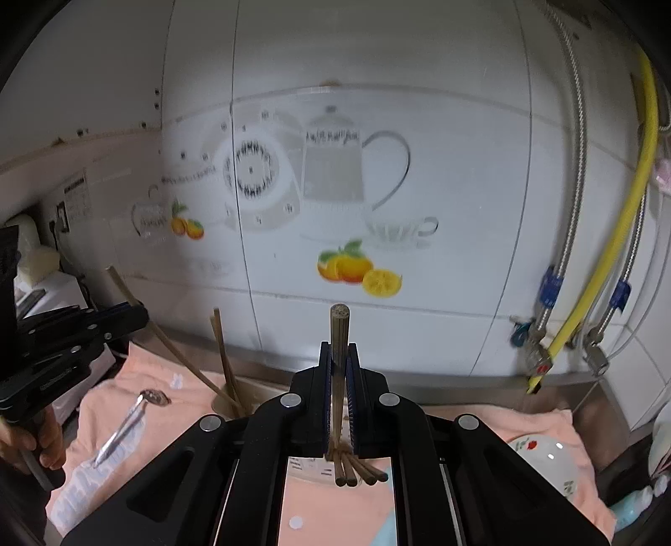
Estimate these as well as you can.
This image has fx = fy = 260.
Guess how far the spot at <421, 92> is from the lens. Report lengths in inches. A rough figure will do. about 7 inches
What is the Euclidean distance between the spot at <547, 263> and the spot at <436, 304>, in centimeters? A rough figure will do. about 16 centimeters
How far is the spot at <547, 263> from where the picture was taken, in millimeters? about 235 millimeters
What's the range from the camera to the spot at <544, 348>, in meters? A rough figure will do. about 0.23 meters
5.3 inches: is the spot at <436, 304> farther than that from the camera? yep
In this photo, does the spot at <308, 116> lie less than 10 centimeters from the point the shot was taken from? nope
